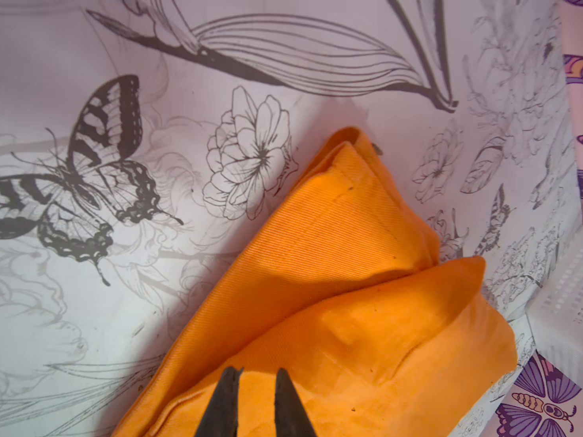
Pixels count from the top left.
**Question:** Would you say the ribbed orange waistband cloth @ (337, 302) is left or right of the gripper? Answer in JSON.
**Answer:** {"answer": "right"}

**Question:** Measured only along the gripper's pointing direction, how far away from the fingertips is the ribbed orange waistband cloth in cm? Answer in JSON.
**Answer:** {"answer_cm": 7.2}

